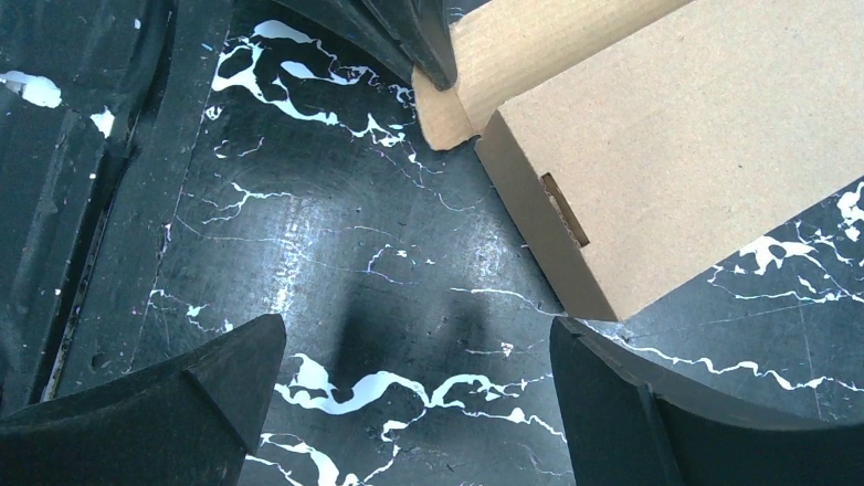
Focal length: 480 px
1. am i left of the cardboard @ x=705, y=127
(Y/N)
Y
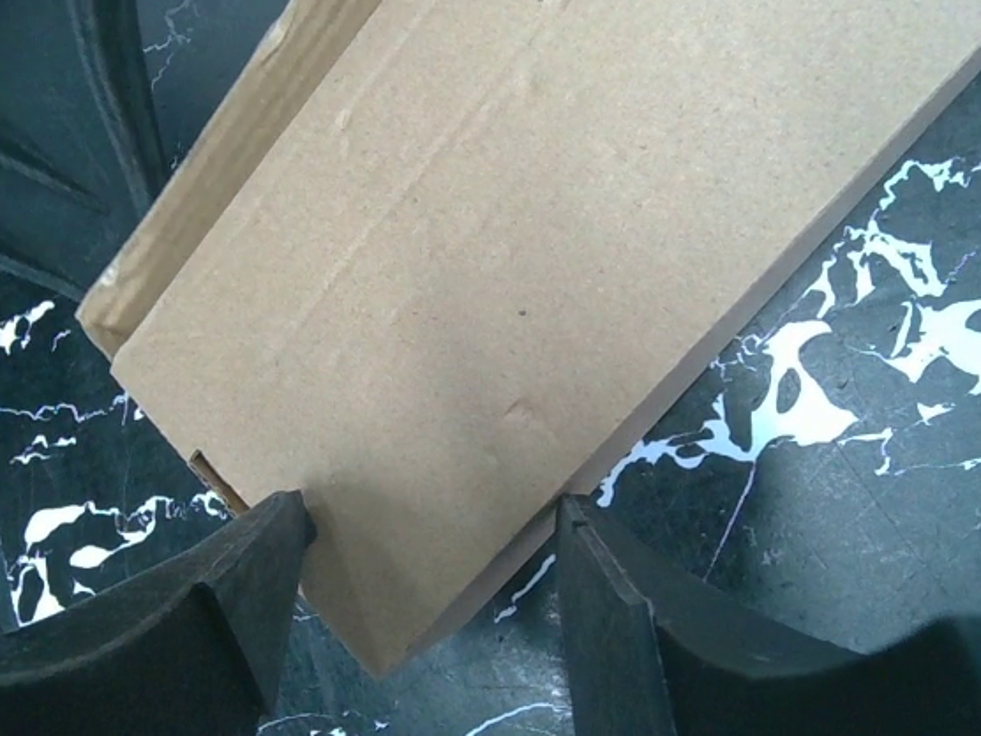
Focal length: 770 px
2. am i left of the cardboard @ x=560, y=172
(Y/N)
Y
